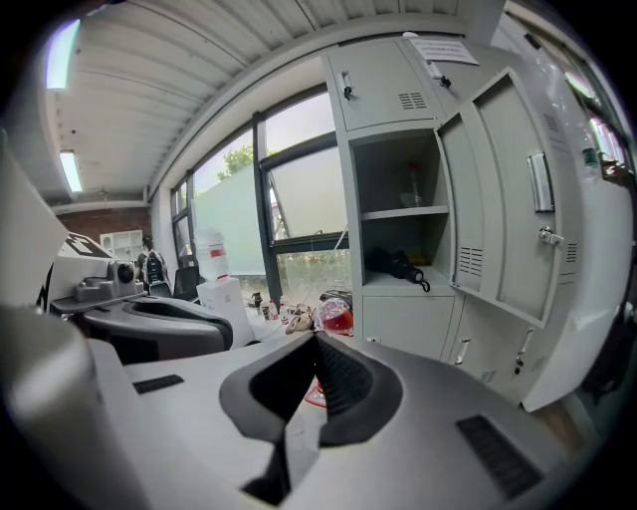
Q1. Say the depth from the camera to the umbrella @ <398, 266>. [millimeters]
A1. 439 millimeters or so.

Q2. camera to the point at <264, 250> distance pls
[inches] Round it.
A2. I'd say 56 inches.

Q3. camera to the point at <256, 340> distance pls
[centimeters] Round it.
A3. Maybe 130 centimeters.

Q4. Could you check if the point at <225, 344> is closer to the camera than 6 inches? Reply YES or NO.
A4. YES.

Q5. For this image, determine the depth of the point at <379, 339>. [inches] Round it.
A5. It's 16 inches away.

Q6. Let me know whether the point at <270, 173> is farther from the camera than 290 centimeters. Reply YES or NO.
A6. NO.

